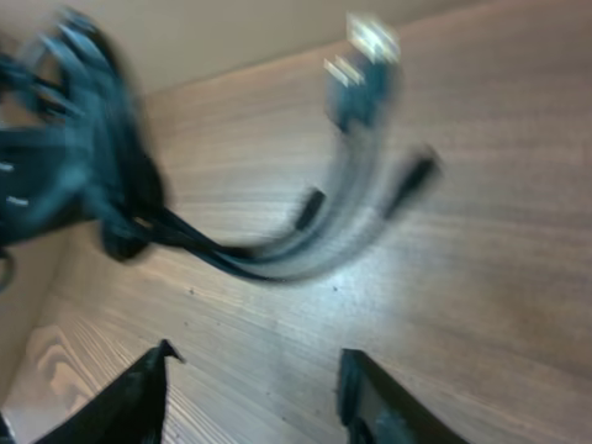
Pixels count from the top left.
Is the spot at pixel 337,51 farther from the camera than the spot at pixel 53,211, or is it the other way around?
the spot at pixel 337,51
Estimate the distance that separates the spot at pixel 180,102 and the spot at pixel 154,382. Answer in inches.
30.5 in
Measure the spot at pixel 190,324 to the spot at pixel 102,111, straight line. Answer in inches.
16.9 in
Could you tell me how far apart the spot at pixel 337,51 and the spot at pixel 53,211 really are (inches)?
17.1 in
